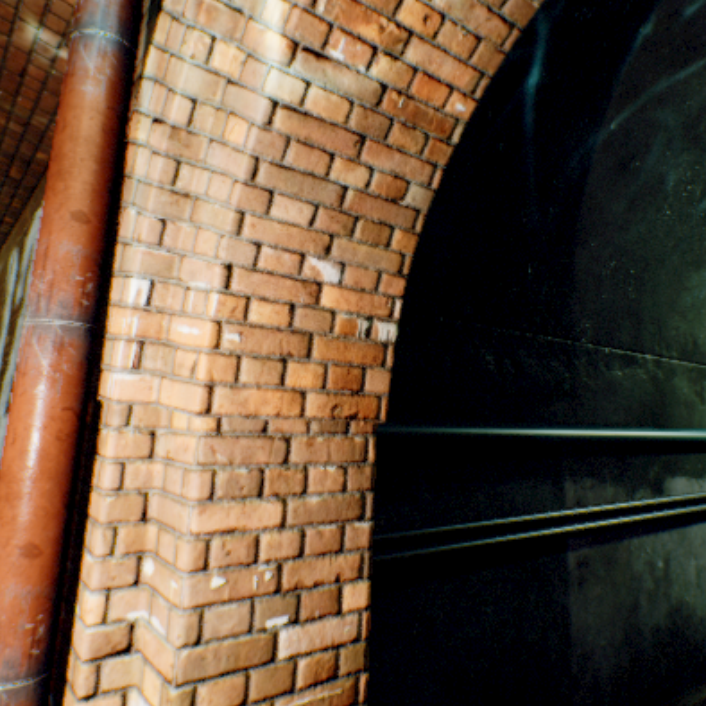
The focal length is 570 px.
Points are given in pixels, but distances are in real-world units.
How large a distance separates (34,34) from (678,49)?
354 centimetres

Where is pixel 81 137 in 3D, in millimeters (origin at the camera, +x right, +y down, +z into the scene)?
(-890, -717, 1857)

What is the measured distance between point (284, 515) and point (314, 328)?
1.92 feet

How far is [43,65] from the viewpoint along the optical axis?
3.45 m

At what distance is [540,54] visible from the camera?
2.55 m

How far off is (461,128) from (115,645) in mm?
1938

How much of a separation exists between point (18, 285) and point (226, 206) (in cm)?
473

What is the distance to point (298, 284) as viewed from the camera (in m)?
1.81

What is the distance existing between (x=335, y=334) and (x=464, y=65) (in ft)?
3.14

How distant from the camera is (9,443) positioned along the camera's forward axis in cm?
178

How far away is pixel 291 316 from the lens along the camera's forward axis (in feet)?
5.95

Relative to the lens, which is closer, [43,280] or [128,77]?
[43,280]

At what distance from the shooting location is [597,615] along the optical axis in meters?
3.96

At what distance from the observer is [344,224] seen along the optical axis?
183cm

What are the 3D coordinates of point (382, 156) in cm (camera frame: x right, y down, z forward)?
(10, -64, 179)

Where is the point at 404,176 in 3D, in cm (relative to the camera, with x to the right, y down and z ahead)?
(17, -60, 187)

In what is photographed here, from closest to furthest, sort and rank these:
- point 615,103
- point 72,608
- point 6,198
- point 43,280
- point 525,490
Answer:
point 43,280
point 72,608
point 615,103
point 525,490
point 6,198

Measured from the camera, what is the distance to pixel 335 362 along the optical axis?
193 centimetres

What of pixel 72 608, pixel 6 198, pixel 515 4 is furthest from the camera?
pixel 6 198

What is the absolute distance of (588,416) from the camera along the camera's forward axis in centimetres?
399

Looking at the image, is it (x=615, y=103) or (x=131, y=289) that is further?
(x=615, y=103)

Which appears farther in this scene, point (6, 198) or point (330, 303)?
point (6, 198)

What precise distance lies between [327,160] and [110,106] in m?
0.81
